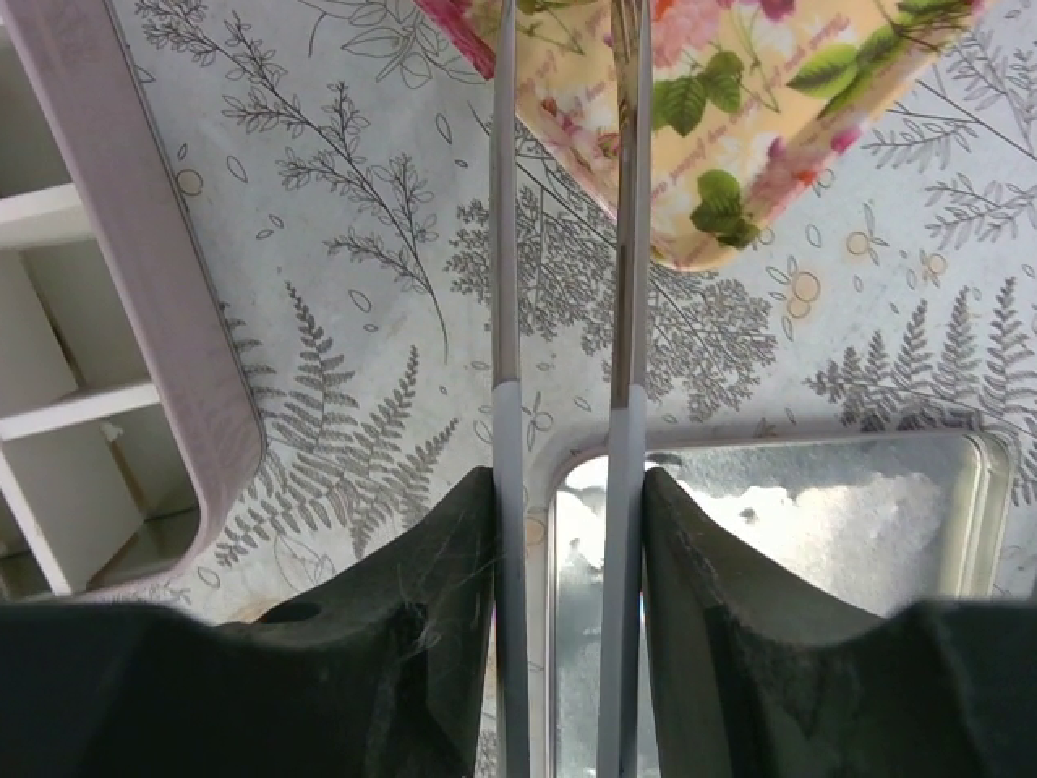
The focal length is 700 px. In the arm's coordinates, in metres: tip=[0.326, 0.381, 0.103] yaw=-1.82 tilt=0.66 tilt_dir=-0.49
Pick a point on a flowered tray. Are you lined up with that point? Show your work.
Flowered tray: pixel (778, 68)
Where the gripper would land, going straight down: (520, 387)
Offset right in the picture ~ 0.086 m
Offset up in the picture ~ 0.102 m
Picture right, in the arm's axes = (cos(yaw), sin(yaw)) = (cos(-1.82), sin(-1.82)) = (-0.247, -0.969)
Picture up, in the arm's axes = (-sin(yaw), cos(yaw)) = (0.969, -0.247)
Move = offset right * picture right + offset up * picture up = 0.086 * (-0.247, -0.969) + 0.102 * (0.969, -0.247) = (0.078, -0.109) m
Target = tip + move = (0.326, 0.381) + (0.078, -0.109) = (0.404, 0.272) m
Distance to move = sqrt(0.078**2 + (-0.109)**2) = 0.134 m
Lined up (within 0.02 m)? 0.134 >= 0.02, so no
